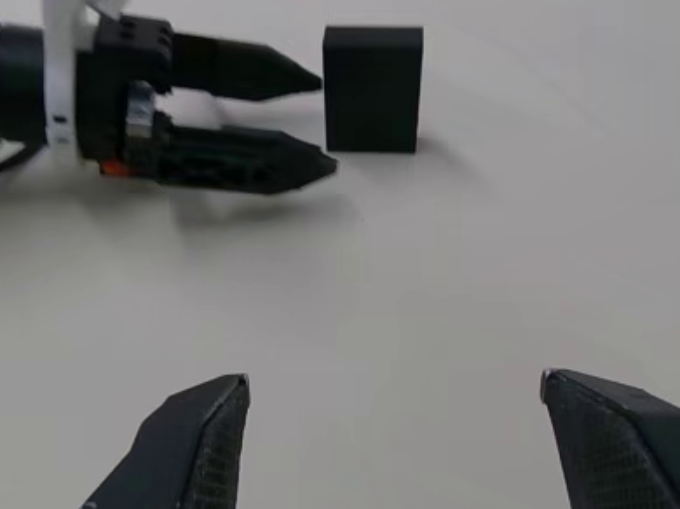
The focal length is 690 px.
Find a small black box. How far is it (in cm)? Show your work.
Pixel: (374, 63)
Endpoints: (325, 89), (419, 89)
Span in pixels = 419 - 325 = 94 px
Physical span ≈ 4.3 cm
Distance from the camera = focal length * physical span / span in pixels = 690 * 4.3 / 94 = 31.6 cm
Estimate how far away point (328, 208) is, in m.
0.308
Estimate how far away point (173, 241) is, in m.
0.299
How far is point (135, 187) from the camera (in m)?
0.321
